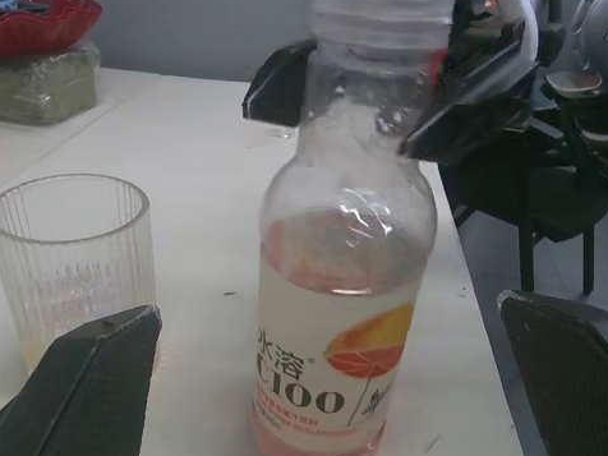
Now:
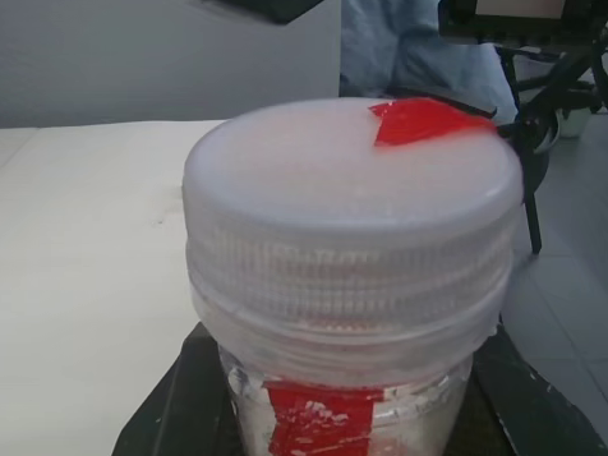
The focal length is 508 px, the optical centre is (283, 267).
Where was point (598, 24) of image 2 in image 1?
moved
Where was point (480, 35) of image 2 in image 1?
moved
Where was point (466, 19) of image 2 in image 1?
moved
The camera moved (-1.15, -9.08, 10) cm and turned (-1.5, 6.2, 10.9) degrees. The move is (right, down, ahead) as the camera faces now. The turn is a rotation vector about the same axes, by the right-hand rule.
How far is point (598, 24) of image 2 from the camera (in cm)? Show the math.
Same point in image 1: it moved, so can't triangulate
Depth ≈ 11.6 cm
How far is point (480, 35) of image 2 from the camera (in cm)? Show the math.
Same point in image 1: it moved, so can't triangulate
Depth ≈ 13.1 cm
